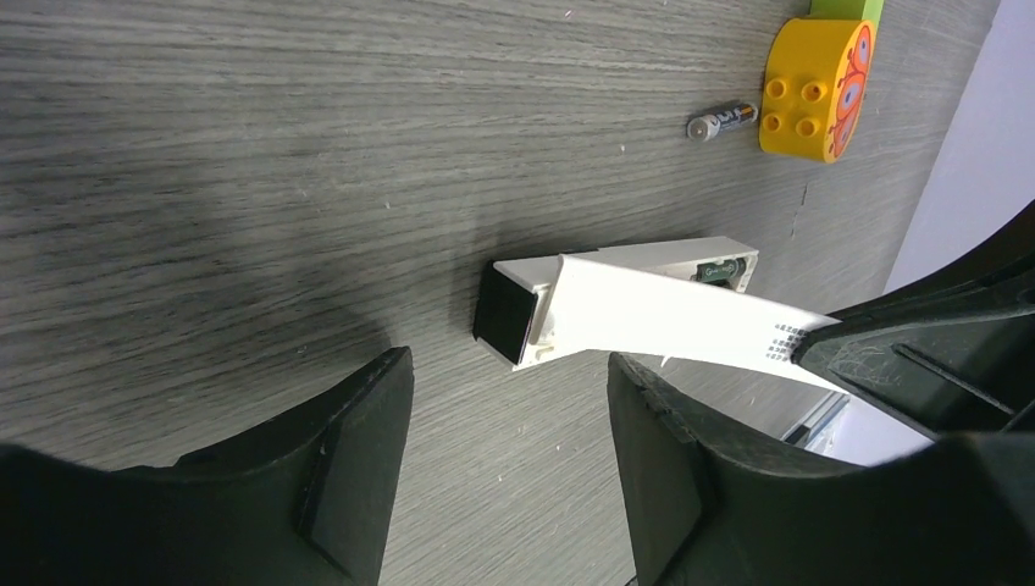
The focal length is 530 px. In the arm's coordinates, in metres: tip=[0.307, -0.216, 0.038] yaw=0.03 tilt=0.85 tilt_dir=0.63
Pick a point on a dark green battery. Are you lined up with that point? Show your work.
Dark green battery: pixel (713, 271)
Going straight down, the gripper lands at: (452, 328)
Error right in the picture ≈ 0.118 m
Error up in the picture ≈ -0.007 m (as if seen from straight overhead; perspective puts the point's pixel above the landing spot)
Picture right, in the arm's axes = (cos(yaw), sin(yaw)) = (cos(0.03), sin(0.03)) = (1.000, 0.030)
Picture up, in the arm's axes = (-sin(yaw), cos(yaw)) = (-0.030, 1.000)
Move = error right * picture right + error up * picture up = 0.118 * (1.000, 0.030) + (-0.007) * (-0.030, 1.000) = (0.118, -0.003) m
Goal = tip + move = (0.307, -0.216) + (0.118, -0.003) = (0.425, -0.219) m
Distance to move = sqrt(0.118^2 + (-0.003)^2) = 0.118 m
Lined up (within 0.02 m)? 0.118 >= 0.02, so no
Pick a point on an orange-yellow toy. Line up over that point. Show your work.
Orange-yellow toy: pixel (817, 67)
Going straight down, the gripper lands at: (452, 328)
Error right in the picture ≈ 0.180 m
Error up in the picture ≈ 0.074 m
Picture right, in the arm's axes = (cos(yaw), sin(yaw)) = (cos(0.03), sin(0.03)) = (1.000, 0.030)
Picture up, in the arm's axes = (-sin(yaw), cos(yaw)) = (-0.030, 1.000)
Move = error right * picture right + error up * picture up = 0.180 * (1.000, 0.030) + 0.074 * (-0.030, 1.000) = (0.178, 0.079) m
Goal = tip + move = (0.307, -0.216) + (0.178, 0.079) = (0.485, -0.137) m
Distance to move = sqrt(0.178^2 + 0.079^2) = 0.195 m
Lined up already (within 0.02 m)? 0.195 >= 0.02, so no
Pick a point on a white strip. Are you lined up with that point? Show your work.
White strip: pixel (619, 310)
Going straight down, the gripper lands at: (452, 328)
Error right in the picture ≈ 0.040 m
Error up in the picture ≈ 0.005 m
Picture right, in the arm's axes = (cos(yaw), sin(yaw)) = (cos(0.03), sin(0.03)) = (1.000, 0.030)
Picture up, in the arm's axes = (-sin(yaw), cos(yaw)) = (-0.030, 1.000)
Move = error right * picture right + error up * picture up = 0.040 * (1.000, 0.030) + 0.005 * (-0.030, 1.000) = (0.040, 0.006) m
Goal = tip + move = (0.307, -0.216) + (0.040, 0.006) = (0.347, -0.210) m
Distance to move = sqrt(0.040^2 + 0.006^2) = 0.040 m
Lined up (within 0.02 m)? 0.040 >= 0.02, so no
